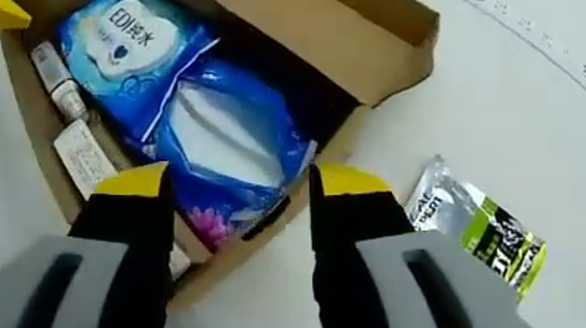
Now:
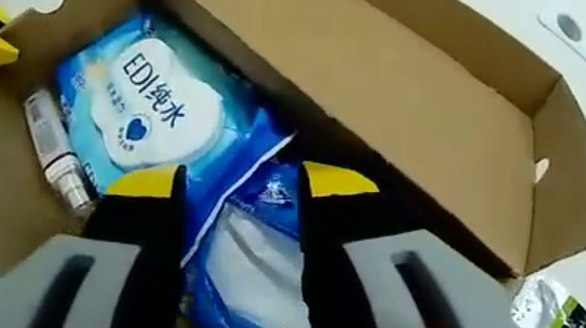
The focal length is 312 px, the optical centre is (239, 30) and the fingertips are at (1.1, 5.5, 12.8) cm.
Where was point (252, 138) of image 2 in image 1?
[194, 41]
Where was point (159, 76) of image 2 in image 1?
[135, 19]
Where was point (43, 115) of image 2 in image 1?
[48, 57]
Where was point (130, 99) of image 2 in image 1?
[116, 36]
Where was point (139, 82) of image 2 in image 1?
[121, 24]
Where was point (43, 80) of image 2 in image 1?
[46, 35]
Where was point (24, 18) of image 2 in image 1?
out of view
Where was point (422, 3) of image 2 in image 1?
out of view
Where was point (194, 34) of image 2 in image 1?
out of view
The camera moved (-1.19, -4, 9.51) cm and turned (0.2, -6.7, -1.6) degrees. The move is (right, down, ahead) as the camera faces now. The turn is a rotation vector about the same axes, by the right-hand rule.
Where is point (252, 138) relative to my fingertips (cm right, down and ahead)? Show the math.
In image 1: (194, 41)
Lens distortion: small
With the camera's turn undone = (194, 41) rotated by (-0.2, 6.7, 1.6) degrees = (230, 41)
Shift in y = 41 − 138 = -97 px
Pixels from centre = 41 − 30 = 11 px
Depth = (focal length × move down − pixels from centre × move ahead) ÷ shift = (312 × (-4) − 11 × 9.51) ÷ (-97) = (-1248 − 104.61) ÷ (-97) = -1352.61 ÷ (-97) = 13.9 cm
Right of the camera ≈ 0.6 cm
Down from the camera ≈ 5.1 cm
From the fingertips = (right, down, depth) − fingertips = (0.6, 5.1, 13.9) − (1.1, 5.5, 12.8) = (-0.5, -0.4, 1.1) cm
Between the fingers? maybe
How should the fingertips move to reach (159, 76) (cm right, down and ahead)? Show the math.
In image 1: (135, 19)
Lens distortion: small
With the camera's turn undone = (135, 19) rotated by (-0.2, 6.7, 1.6) degrees = (175, 18)
Shift in y = 18 − 76 = -58 px
Pixels from centre = 18 − 30 = -12 px
Depth = (focal length × move down − pixels from centre × move ahead) ÷ shift = (312 × (-4) − (-12) × 9.51) ÷ (-58) = (-1248 − (-114.12)) ÷ (-58) = -1133.88 ÷ (-58) = 19.5 cm
Right of the camera ≈ -5.1 cm
Down from the camera ≈ 3.0 cm
From the fingertips = (right, down, depth) − fingertips = (-5.1, 3.0, 19.5) − (1.1, 5.5, 12.8) = (-6.2, -2.5, 6.7) cm
Between the fingers? no
